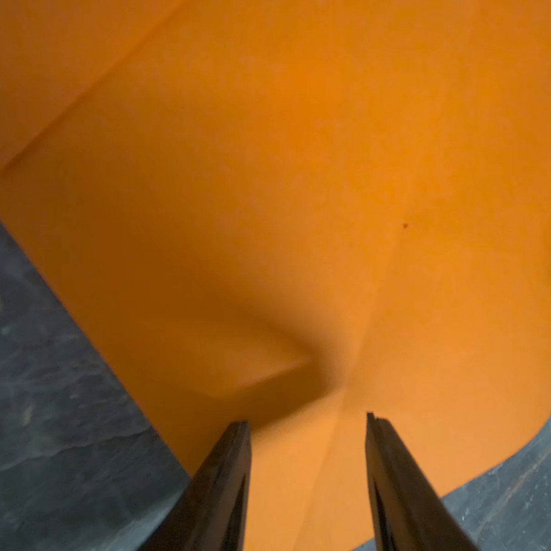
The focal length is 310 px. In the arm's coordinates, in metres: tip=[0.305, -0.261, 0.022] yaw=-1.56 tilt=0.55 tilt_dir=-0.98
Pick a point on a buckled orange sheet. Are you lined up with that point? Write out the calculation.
Buckled orange sheet: pixel (333, 238)
Spot straight below the gripper: (290, 425)
Offset right in the image: about 0.013 m
Offset up in the image: about 0.058 m
Image right, in the arm's axes = (cos(yaw), sin(yaw)) = (cos(-1.56), sin(-1.56)) = (0.011, -1.000)
Image up, in the arm's axes = (-sin(yaw), cos(yaw)) = (1.000, 0.011)
Move = offset right * image right + offset up * image up = 0.013 * (0.011, -1.000) + 0.058 * (1.000, 0.011) = (0.058, -0.012) m
New position = tip + move = (0.305, -0.261) + (0.058, -0.012) = (0.363, -0.273) m
Distance to move = sqrt(0.058^2 + (-0.012)^2) = 0.059 m
Lined up (within 0.02 m)? 0.059 >= 0.02, so no
